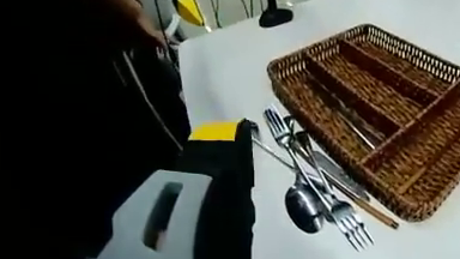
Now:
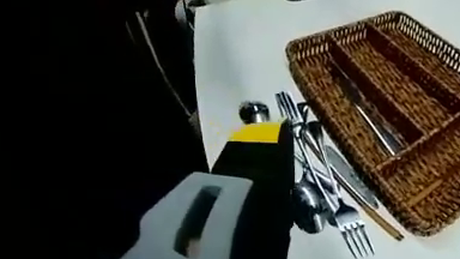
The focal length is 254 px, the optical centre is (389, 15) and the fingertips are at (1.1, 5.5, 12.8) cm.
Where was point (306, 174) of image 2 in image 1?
[298, 178]
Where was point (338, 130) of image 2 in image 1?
[322, 133]
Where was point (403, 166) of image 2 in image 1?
[387, 160]
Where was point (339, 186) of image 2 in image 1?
[331, 185]
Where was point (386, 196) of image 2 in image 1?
[374, 187]
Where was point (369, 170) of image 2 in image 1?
[355, 164]
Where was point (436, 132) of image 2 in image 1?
[412, 124]
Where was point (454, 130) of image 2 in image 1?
[430, 122]
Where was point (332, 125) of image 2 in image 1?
[316, 130]
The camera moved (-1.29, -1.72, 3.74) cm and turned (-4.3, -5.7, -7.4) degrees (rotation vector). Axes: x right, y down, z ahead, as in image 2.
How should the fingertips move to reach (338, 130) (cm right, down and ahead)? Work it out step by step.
Same point in image 1: (322, 133)
Lens distortion: too large to triangulate
Depth ≈ 28.5 cm
Right of the camera ≈ -6.3 cm
Down from the camera ≈ 14.1 cm
From the fingertips = (right, down, depth) - fingertips = (-6.3, 14.1, 28.5) - (1.1, 5.5, 12.8) = (-7.4, 8.6, 15.7) cm
Would the fingertips close on that exact spot? no
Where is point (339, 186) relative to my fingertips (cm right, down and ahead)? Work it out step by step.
Same point in image 1: (331, 185)
Lens distortion: large, but it has little effect on this depth
With the camera's turn undone = (331, 185) rotated by (4.3, 5.7, 7.4) degrees = (340, 149)
Disparity in y = 149 - 186 = -37 px
Pixels from centre = 149 - 15 = 134 px
Depth = (focal length * move down - pixels from centre * move ahead) / disparity = (254 * (-1.72) - 134 * 3.74) / (-37) = (-436.88 - 501.16) / (-37) = -938.04 / (-37) = 25.4 cm
Right of the camera ≈ -6.1 cm
Down from the camera ≈ 20.9 cm
From the fingertips = (right, down, depth) - fingertips = (-6.1, 20.9, 25.4) - (1.1, 5.5, 12.8) = (-7.2, 15.4, 12.6) cm
Would the fingertips close on that exact spot? no
